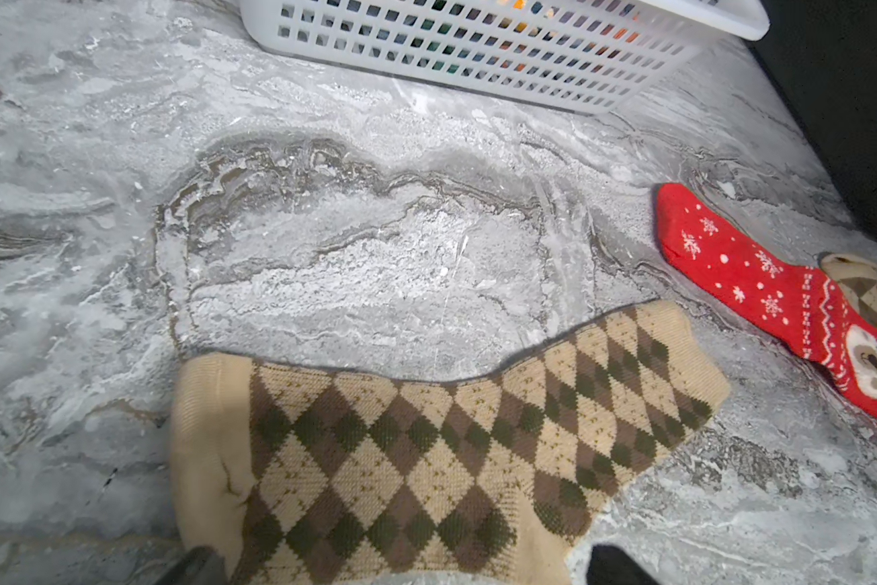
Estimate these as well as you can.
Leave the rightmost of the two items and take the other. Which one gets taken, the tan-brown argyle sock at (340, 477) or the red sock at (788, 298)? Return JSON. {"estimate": "the tan-brown argyle sock"}
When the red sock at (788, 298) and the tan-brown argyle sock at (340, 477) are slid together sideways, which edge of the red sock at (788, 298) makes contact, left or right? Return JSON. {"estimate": "left"}
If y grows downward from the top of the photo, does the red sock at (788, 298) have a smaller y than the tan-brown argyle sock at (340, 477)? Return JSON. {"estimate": "yes"}
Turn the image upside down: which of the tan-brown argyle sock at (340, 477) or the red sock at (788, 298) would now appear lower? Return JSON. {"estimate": "the red sock"}
